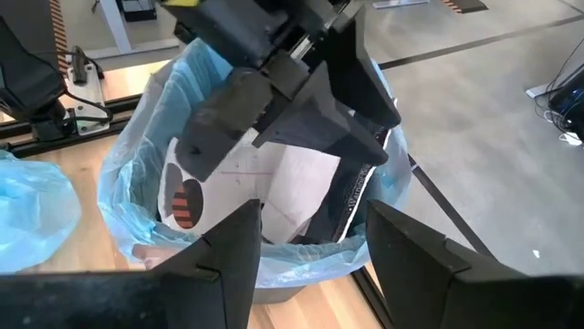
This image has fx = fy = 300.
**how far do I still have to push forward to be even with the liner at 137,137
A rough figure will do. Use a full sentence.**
The approach-axis offset between the TCP and the liner at 137,137 is 13 cm.

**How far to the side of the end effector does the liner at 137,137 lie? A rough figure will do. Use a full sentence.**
Seen from the wrist camera, the liner at 137,137 is offset from the fingertips by 13 cm left.

